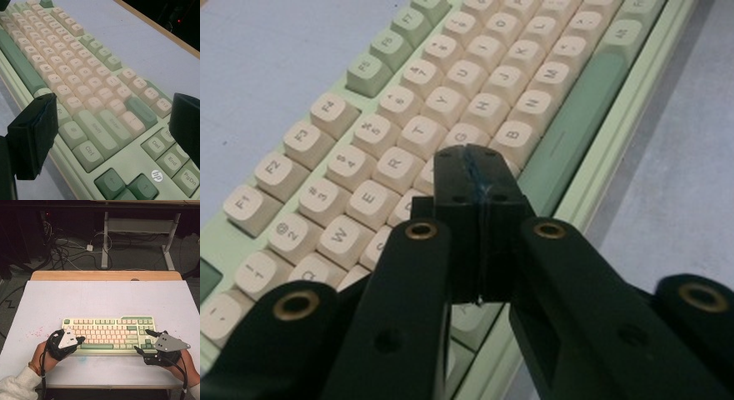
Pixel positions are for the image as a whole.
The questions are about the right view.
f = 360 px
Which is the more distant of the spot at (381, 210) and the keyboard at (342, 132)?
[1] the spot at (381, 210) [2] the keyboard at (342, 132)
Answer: 2
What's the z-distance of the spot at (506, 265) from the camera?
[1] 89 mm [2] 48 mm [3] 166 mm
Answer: 1
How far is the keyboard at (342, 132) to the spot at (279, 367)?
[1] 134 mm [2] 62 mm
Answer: 1
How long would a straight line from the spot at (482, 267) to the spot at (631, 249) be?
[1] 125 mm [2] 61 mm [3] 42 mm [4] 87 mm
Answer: 4
